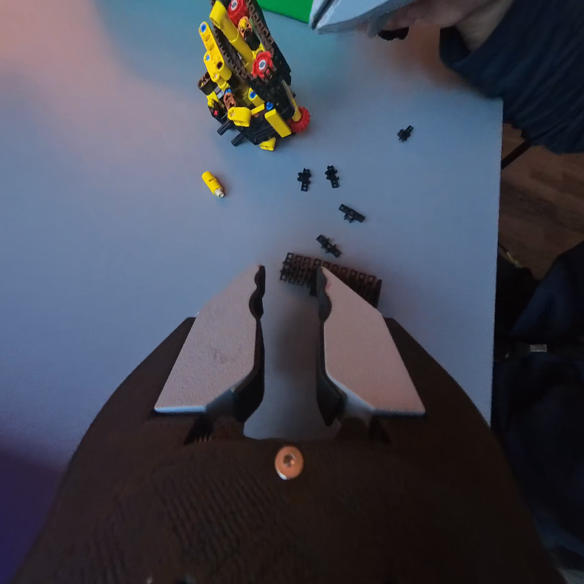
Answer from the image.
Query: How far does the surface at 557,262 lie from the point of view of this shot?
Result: about 29.4 centimetres
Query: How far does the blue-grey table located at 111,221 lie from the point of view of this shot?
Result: about 16.5 centimetres
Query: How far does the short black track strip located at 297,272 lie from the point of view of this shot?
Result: about 16.7 centimetres
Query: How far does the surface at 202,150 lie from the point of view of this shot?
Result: about 19.2 centimetres
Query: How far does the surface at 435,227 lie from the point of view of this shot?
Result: about 20.3 centimetres
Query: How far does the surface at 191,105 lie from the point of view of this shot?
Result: about 20.3 centimetres
